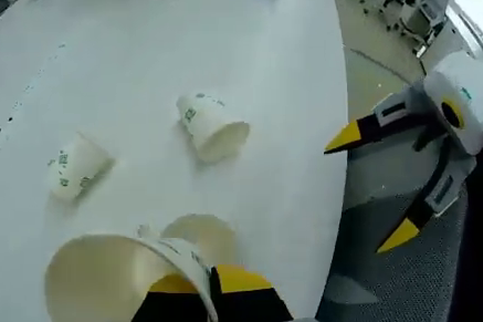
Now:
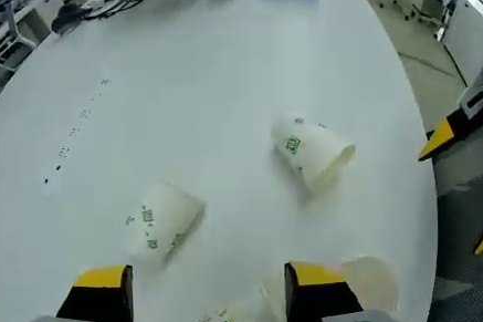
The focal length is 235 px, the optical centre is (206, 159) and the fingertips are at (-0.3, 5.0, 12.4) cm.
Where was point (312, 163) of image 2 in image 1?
[200, 131]
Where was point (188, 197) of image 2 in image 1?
[99, 149]
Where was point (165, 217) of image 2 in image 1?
[77, 162]
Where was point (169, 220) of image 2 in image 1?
[80, 165]
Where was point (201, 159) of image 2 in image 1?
[121, 121]
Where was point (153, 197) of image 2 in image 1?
[70, 145]
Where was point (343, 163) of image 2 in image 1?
[238, 140]
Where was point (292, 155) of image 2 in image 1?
[188, 124]
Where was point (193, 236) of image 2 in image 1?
[102, 182]
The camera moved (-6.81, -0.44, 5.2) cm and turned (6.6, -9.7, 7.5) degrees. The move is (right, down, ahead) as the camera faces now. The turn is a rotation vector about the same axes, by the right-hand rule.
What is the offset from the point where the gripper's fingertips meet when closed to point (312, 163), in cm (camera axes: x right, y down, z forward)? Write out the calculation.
Same point in image 1: (200, 131)
Lens distortion: too large to triangulate
Depth by eye ≈ 21.9 cm
Right of the camera ≈ 10.6 cm
Down from the camera ≈ 0.4 cm
From the fingertips = (right, down, depth) − fingertips = (10.6, 0.4, 21.9) − (-0.3, 5.0, 12.4) = (10.9, -4.6, 9.5) cm
Between the fingers? no
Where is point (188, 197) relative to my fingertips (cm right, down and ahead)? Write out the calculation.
Same point in image 1: (99, 149)
Lens distortion: too large to triangulate
Depth by eye ≈ 22.8 cm
Right of the camera = (x − centre x) × depth / focal length = (188 − 206) × 22.8 / 235 = -1.7 cm
Down from the camera = (y − centre y) × depth / focal length = (197 − 159) × 22.8 / 235 = 3.7 cm
From the fingertips = (right, down, depth) − fingertips = (-1.7, 3.7, 22.8) − (-0.3, 5.0, 12.4) = (-1.4, -1.3, 10.4) cm
Between the fingers? no
